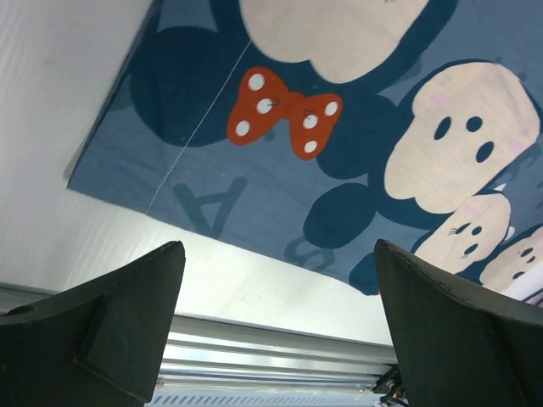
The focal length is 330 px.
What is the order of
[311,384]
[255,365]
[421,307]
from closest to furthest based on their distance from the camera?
[421,307] → [255,365] → [311,384]

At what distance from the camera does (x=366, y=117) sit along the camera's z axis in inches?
9.46

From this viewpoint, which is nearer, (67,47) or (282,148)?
(67,47)

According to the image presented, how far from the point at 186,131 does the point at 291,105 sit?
69 mm

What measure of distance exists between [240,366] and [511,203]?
1.193ft

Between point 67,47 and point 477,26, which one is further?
point 477,26

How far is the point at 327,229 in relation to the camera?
0.977 ft

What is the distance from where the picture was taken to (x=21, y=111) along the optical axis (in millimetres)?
173

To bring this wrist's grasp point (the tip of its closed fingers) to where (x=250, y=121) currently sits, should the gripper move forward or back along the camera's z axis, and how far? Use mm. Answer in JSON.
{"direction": "forward", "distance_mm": 65}

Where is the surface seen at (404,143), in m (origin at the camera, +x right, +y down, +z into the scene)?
(0.103, -0.049, 0.266)

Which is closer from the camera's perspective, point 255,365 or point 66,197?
point 66,197

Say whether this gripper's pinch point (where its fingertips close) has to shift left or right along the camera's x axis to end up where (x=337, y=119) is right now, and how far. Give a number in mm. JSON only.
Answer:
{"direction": "right", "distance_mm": 42}

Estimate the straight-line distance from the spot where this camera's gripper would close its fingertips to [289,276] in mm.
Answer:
182

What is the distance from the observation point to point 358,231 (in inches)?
12.33

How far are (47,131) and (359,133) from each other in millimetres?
201

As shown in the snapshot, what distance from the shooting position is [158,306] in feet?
0.386

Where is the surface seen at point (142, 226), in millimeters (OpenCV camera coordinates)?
(-96, 16, 237)

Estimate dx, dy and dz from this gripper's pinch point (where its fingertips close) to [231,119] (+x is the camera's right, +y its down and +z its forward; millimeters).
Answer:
(-29, -73, 60)

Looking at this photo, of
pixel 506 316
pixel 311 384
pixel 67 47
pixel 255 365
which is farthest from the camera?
pixel 311 384

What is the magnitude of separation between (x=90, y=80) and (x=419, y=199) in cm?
27.8

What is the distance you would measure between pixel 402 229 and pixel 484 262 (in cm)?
18.5

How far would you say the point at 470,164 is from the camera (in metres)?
0.301

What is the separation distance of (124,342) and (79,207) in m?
0.152

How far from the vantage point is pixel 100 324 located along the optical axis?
0.081m

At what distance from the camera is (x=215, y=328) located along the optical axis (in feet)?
1.108

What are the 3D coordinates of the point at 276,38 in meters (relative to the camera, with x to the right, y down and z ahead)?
(0.000, -0.095, 0.189)

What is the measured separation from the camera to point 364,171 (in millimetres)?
272
